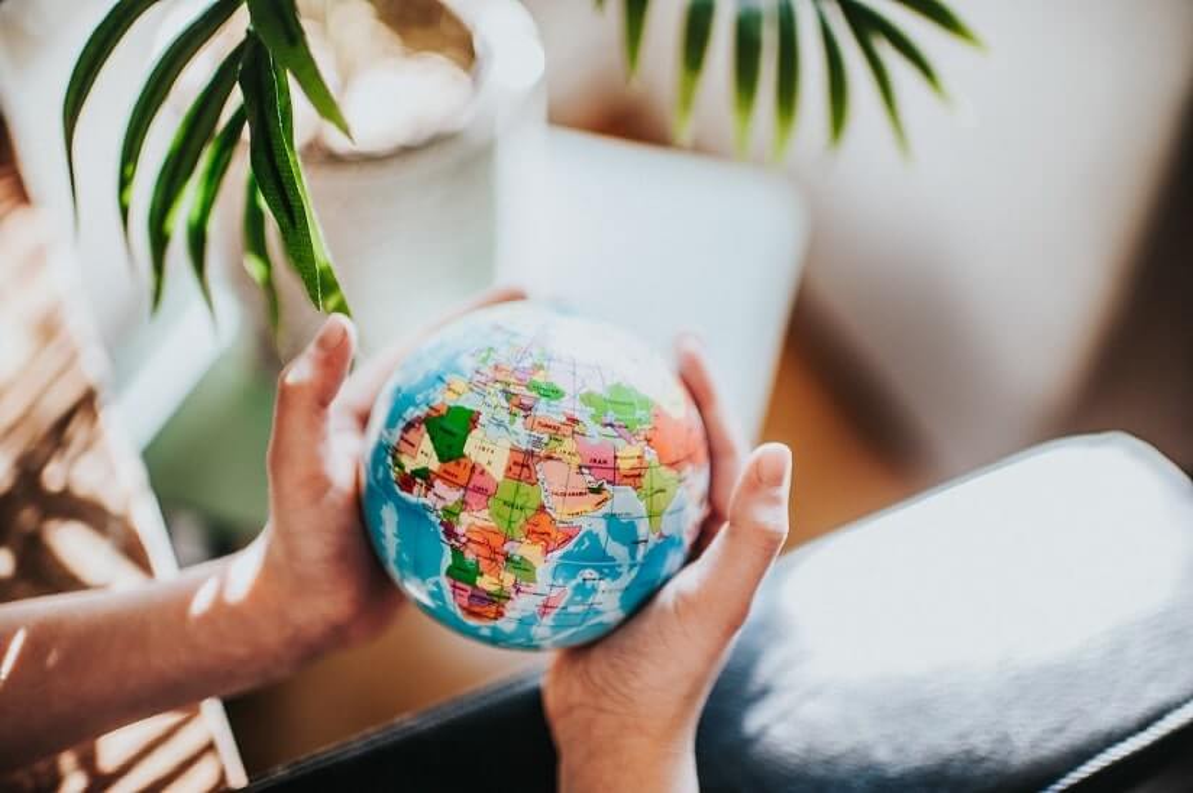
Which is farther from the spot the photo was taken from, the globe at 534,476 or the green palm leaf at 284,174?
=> I think the globe.
